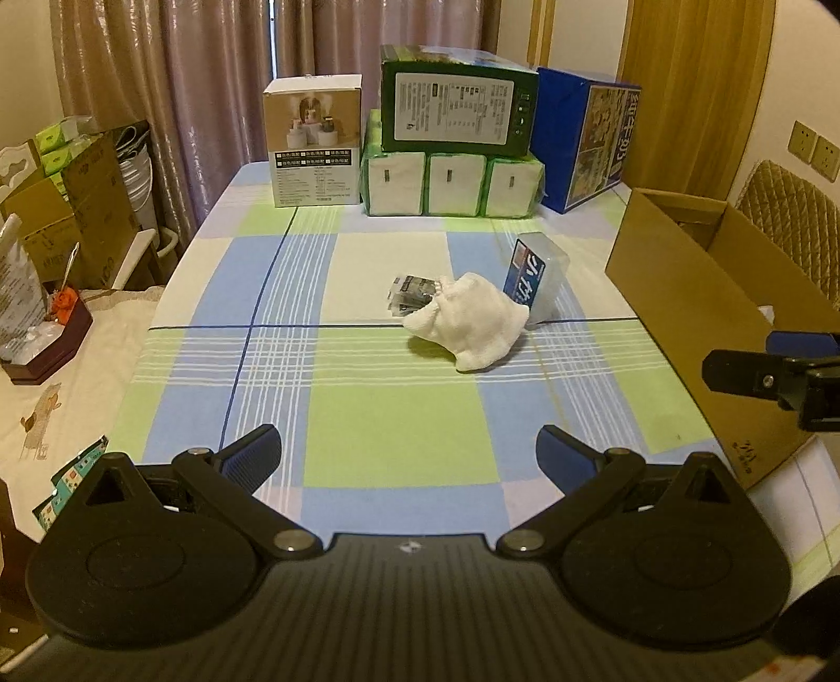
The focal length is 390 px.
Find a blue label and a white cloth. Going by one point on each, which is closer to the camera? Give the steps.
Blue label: at (526, 268), depth ~ 37.4 cm
White cloth: at (471, 318), depth ~ 33.6 cm
Compare the depths: 33.6 < 37.4
Closer: white cloth
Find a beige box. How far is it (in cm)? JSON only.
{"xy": [313, 114], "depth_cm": 45.9}
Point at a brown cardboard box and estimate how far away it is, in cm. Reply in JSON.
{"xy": [692, 266], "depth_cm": 31.7}
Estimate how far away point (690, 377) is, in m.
0.34
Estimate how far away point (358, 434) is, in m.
0.31
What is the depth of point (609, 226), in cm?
57.8
